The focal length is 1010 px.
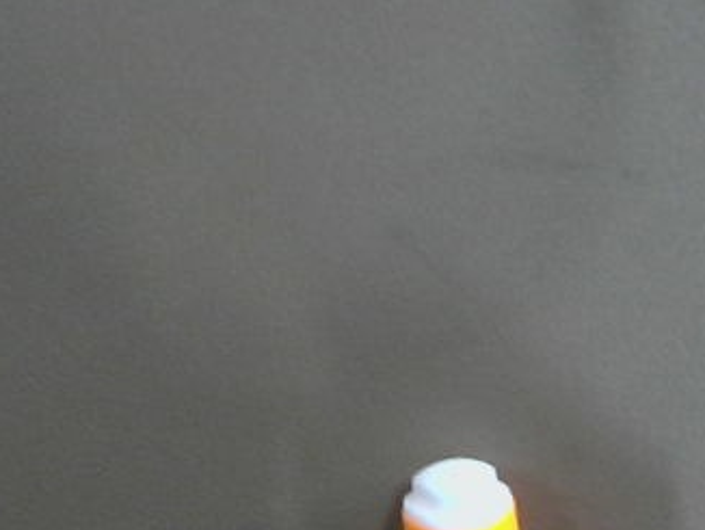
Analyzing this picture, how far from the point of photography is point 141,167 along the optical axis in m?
0.146

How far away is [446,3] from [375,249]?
37 millimetres

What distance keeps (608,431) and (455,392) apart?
0.024 meters

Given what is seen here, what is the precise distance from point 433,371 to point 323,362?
0.016 meters

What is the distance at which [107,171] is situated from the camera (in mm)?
146

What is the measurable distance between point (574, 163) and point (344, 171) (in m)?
0.034

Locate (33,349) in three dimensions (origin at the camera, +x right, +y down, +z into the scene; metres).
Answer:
(-0.047, 0.012, 0.151)

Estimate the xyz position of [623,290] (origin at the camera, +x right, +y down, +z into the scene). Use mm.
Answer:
(40, 4, 149)

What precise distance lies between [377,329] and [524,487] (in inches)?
1.29

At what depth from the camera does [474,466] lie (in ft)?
0.482

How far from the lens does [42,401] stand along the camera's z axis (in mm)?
152

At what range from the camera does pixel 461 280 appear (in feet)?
0.487

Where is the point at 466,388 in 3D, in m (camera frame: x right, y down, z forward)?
(0.017, 0.018, 0.151)

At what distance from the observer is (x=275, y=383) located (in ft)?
0.496

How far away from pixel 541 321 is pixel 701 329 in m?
0.024

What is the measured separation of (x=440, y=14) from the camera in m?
0.142

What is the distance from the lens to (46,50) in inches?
5.66

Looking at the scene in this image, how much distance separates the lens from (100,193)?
147mm
